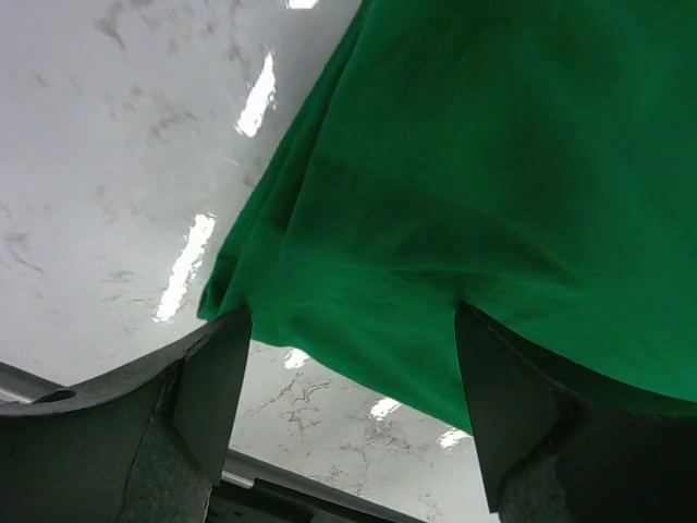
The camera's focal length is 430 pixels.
The depth at the green cloth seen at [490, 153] is 12.4 cm.
